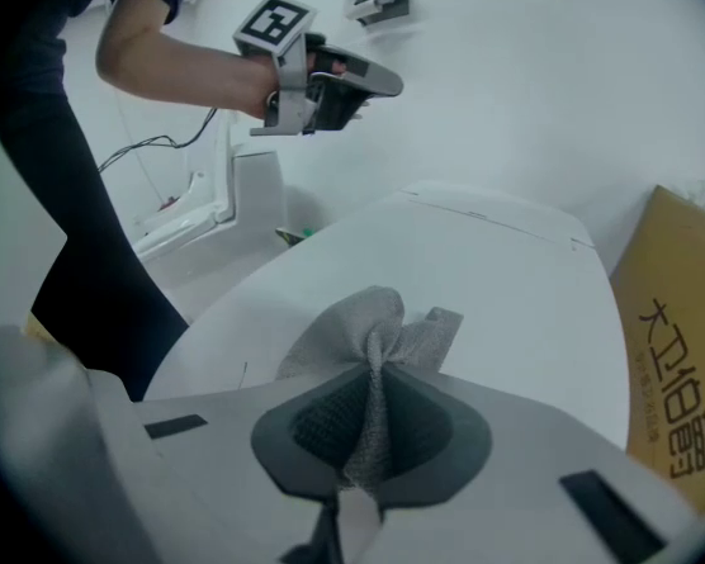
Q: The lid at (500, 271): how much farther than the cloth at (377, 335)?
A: 58 mm more distance.
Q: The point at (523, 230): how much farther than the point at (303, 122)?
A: 55 mm more distance.
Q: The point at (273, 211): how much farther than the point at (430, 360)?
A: 639 mm more distance.
